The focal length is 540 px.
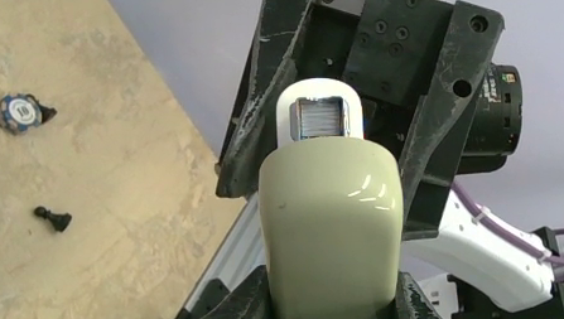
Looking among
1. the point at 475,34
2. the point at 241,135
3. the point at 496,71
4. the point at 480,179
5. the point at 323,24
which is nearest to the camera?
the point at 241,135

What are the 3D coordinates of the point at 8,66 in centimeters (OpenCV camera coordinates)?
(-28.3, -9.7, 62.2)

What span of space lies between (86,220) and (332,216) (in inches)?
22.80

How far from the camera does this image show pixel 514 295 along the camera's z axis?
1.519ft

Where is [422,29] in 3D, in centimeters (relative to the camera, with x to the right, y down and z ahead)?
(6.2, -5.7, 23.5)

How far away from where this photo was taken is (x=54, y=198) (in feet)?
2.00

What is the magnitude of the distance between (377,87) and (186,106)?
65.5 cm

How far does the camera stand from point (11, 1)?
0.66 m

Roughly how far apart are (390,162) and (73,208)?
575mm

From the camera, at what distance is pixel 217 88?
2.732ft

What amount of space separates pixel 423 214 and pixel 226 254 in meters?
0.60

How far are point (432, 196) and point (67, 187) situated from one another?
0.50 meters

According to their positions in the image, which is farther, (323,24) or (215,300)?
(215,300)

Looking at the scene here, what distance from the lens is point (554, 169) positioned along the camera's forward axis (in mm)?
760

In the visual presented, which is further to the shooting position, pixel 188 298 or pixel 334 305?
pixel 188 298

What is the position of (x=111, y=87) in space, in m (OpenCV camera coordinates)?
(-0.212, -0.090, 0.733)

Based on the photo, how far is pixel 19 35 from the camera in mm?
647

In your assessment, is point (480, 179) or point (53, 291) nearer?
point (53, 291)

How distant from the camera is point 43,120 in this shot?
61.5cm

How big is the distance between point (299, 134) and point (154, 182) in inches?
24.87

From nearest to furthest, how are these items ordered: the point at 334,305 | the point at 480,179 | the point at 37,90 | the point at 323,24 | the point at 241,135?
the point at 334,305 → the point at 241,135 → the point at 323,24 → the point at 37,90 → the point at 480,179

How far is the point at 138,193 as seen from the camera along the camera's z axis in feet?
2.33

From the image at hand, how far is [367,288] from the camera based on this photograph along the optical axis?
0.366ft
